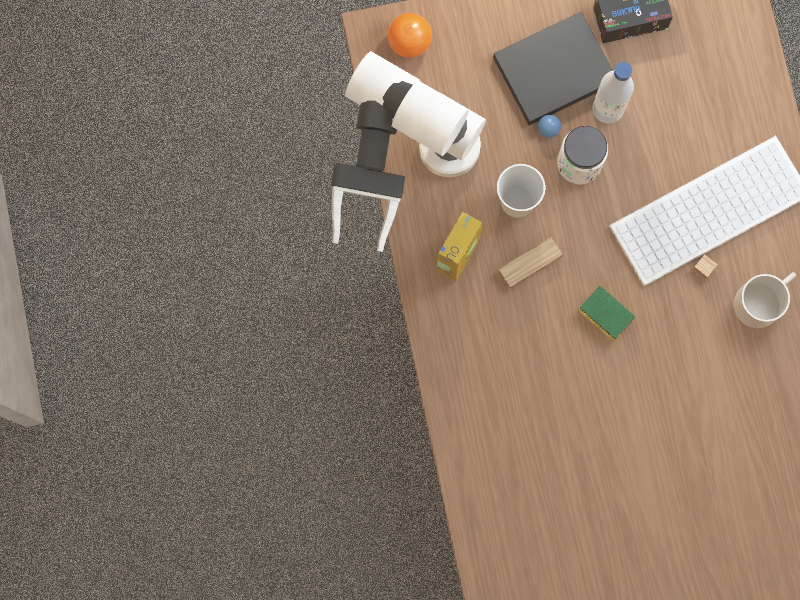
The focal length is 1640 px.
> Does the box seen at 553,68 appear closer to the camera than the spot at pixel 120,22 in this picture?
yes
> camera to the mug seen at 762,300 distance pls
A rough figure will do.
302 cm
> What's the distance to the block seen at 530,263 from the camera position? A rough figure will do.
302 cm
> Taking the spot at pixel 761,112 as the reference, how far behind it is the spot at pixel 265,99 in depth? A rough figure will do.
100 cm
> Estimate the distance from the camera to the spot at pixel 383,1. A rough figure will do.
413 cm
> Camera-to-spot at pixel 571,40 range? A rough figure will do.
309 cm
